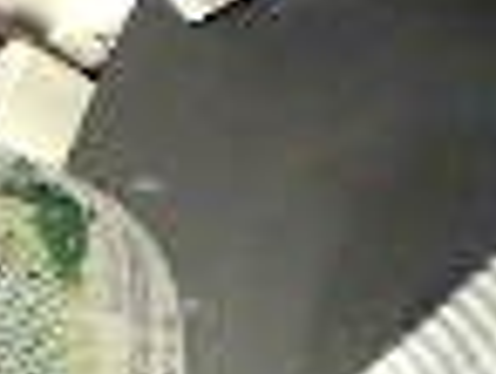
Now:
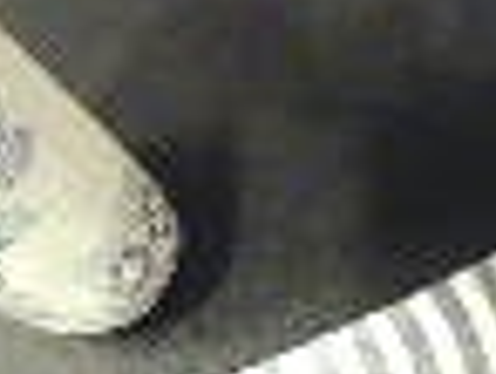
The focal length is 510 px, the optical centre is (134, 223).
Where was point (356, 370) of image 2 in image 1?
[414, 365]
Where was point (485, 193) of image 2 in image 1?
[464, 259]
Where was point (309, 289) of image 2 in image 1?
[384, 331]
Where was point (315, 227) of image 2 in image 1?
[382, 300]
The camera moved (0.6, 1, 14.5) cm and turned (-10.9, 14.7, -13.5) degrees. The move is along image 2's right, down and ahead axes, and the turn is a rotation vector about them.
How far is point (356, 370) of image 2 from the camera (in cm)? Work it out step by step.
Match in image 1: (414, 365)
Lens distortion: too large to triangulate
Depth by eye ≈ 11.4 cm
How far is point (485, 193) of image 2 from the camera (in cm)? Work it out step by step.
Match in image 1: (464, 259)
Lens distortion: too large to triangulate
Depth by eye ≈ 11.9 cm
